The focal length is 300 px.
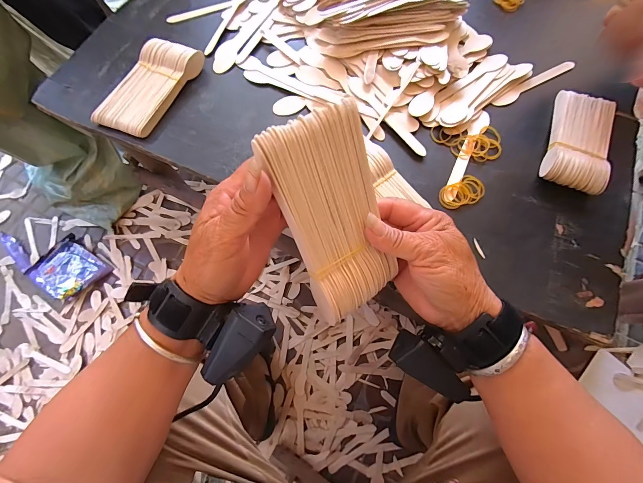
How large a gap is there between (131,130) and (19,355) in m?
0.736

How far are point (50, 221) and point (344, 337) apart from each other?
34.68 inches

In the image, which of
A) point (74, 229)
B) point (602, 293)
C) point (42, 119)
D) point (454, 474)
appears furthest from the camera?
point (74, 229)

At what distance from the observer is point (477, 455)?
12.15 inches

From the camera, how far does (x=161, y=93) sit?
430 mm

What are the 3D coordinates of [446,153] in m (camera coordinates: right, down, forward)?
(0.171, -0.121, 0.418)

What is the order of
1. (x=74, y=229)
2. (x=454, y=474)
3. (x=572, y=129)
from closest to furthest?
(x=454, y=474)
(x=572, y=129)
(x=74, y=229)

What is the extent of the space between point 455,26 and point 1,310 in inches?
47.29

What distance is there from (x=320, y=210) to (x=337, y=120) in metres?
0.062

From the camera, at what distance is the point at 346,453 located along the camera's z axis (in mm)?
685

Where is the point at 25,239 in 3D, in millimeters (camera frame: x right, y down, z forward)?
(-810, -6, 834)

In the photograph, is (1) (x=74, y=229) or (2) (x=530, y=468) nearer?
(2) (x=530, y=468)

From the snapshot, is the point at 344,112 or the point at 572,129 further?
the point at 572,129

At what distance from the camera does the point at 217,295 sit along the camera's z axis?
227 millimetres

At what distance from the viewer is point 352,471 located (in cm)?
67.8

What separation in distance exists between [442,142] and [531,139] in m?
0.139

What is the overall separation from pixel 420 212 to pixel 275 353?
1.974 ft

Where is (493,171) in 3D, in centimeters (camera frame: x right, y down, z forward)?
(23.1, -9.4, 40.9)

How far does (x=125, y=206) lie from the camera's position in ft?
2.799

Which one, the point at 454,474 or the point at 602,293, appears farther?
the point at 602,293

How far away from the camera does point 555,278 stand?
14.06 inches

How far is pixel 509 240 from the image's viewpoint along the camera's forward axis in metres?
0.369

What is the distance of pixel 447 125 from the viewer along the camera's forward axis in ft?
1.376
